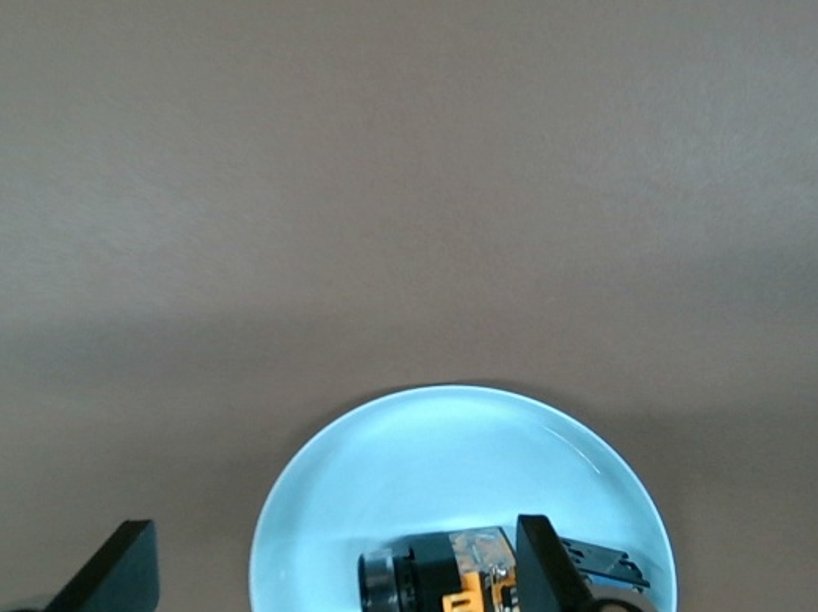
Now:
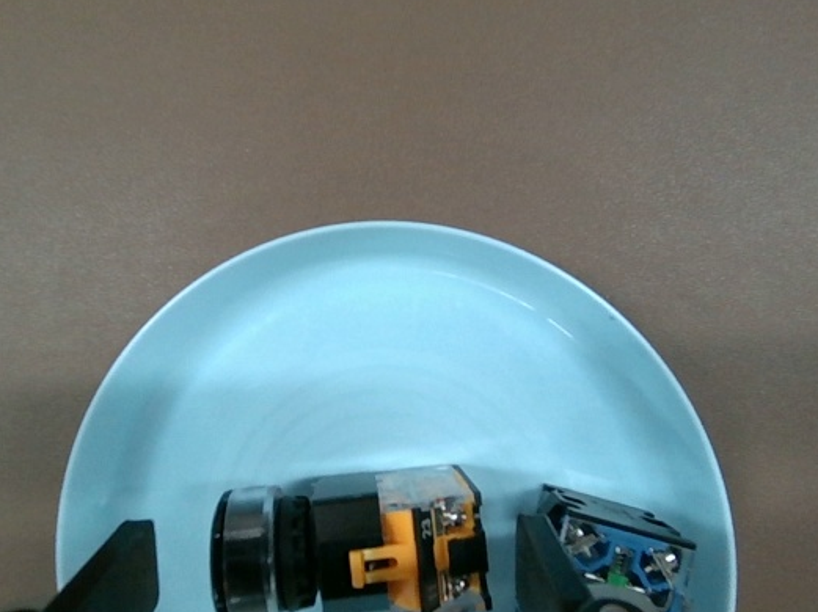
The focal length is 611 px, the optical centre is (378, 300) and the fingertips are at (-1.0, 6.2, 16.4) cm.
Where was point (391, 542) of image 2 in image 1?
[467, 589]
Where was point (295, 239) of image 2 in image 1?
[397, 396]
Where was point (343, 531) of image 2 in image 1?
[437, 583]
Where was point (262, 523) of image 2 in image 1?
[388, 577]
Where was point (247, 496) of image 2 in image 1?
[375, 558]
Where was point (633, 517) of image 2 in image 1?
[614, 562]
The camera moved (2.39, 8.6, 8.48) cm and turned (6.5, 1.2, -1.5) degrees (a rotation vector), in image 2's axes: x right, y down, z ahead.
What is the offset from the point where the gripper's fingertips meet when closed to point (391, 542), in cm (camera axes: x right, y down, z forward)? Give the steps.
Match in image 1: (467, 589)
Lens distortion: small
With the camera's turn undone = (467, 589) rotated by (-6.5, -1.2, 1.5) degrees = (450, 680)
Disparity in y = 680 − 542 = 138 px
Pixels from centre = 680 − 300 = 380 px
Depth = (focal length × move down − pixels from centre × move ahead) / disparity = (611 × 8.6 − 380 × 8.48) / 138 = (5254.6 − 3222.4) / 138 = 2032.2 / 138 = 14.7 cm
Right of the camera = (x − centre x) × depth / focal length = (391 − 378) × 14.7 / 611 = 0.3 cm
Down from the camera = (y − centre y) × depth / focal length = (542 − 300) × 14.7 / 611 = 5.8 cm
Offset = (right, down, depth) − fingertips = (0.3, 5.8, 14.7) − (-1.0, 6.2, 16.4) = (1.3, -0.4, -1.7) cm
Is that point where the fingertips would close? yes
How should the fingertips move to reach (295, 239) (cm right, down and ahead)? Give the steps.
Match in image 1: (397, 396)
Lens distortion: small
With the camera's turn undone = (397, 396) rotated by (-6.5, -1.2, 1.5) degrees = (381, 469)
Disparity in y = 469 − 239 = 230 px
Pixels from centre = 469 − 300 = 169 px
Depth = (focal length × move down − pixels from centre × move ahead) / disparity = (611 × 8.6 − 169 × 8.48) / 230 = (5254.6 − 1433.12) / 230 = 3821.48 / 230 = 16.6 cm
Right of the camera = (x − centre x) × depth / focal length = (295 − 378) × 16.6 / 611 = -2.3 cm
Down from the camera = (y − centre y) × depth / focal length = (239 − 300) × 16.6 / 611 = -1.7 cm
Offset = (right, down, depth) − fingertips = (-2.3, -1.7, 16.6) − (-1.0, 6.2, 16.4) = (-1.3, -7.9, 0.2) cm
Is that point where the fingertips would close? no
